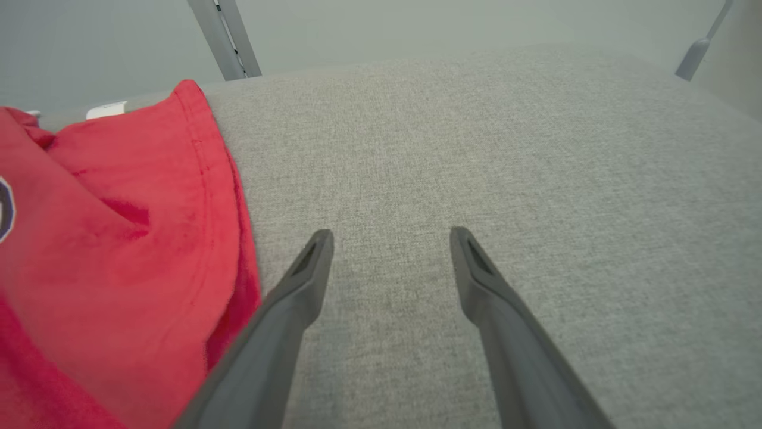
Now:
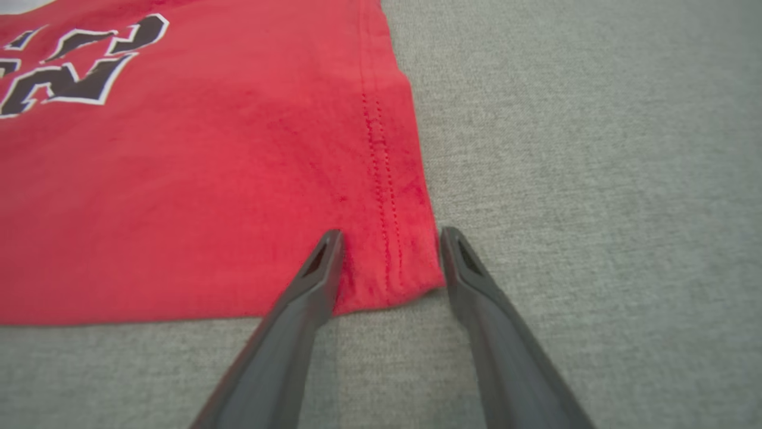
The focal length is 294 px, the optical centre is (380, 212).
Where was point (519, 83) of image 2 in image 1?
[445, 248]
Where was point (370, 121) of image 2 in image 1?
hidden
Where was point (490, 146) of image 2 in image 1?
[408, 344]
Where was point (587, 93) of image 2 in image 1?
[519, 258]
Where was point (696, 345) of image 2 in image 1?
out of view
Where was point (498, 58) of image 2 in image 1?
[425, 213]
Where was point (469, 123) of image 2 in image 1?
[386, 308]
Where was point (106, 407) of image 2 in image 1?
out of view
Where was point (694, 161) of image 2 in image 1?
[642, 352]
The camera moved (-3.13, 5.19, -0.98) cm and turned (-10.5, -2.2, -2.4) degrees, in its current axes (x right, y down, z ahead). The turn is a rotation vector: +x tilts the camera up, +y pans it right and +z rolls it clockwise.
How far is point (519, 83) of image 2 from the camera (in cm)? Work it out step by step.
Same point in image 1: (445, 248)
Lens distortion: small
Corrected for the turn = (445, 248) rotated by (10.5, 2.2, 2.4) degrees = (456, 197)
Disparity in y = 197 - 83 = 114 px
Pixels from centre = 197 - 212 = -15 px
Depth = (focal length × move down - pixels from centre × move ahead) / disparity = (294 × 5.19 - (-15) × (-0.98)) / 114 = (1525.86 - 14.7) / 114 = 1511.16 / 114 = 13.3 cm
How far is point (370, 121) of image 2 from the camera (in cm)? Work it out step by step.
Same point in image 1: hidden, so can't triangulate
Estimated depth ≈ 11.8 cm
